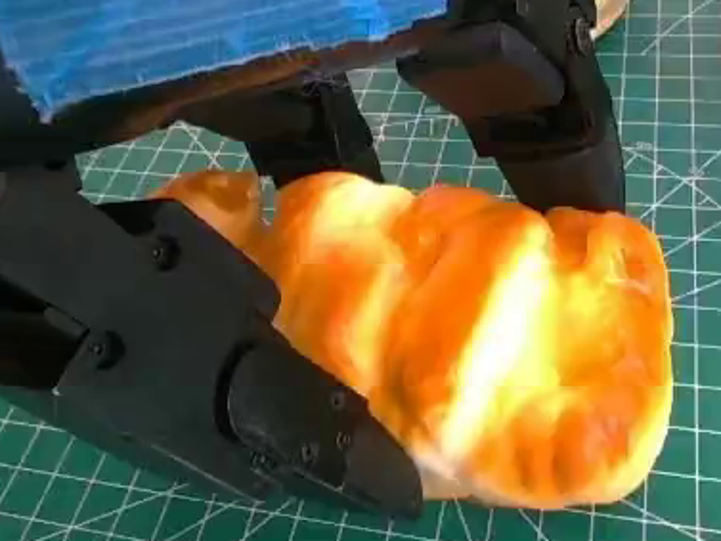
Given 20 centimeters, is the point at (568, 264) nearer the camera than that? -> Yes
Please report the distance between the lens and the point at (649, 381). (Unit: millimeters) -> Approximately 109 millimeters.
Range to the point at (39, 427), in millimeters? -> 184 millimeters from the camera.
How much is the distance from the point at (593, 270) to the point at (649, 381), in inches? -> About 0.8 inches.
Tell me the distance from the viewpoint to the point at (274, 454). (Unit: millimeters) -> It's 93 millimeters away.
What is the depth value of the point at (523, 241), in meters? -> About 0.116 meters from the camera.
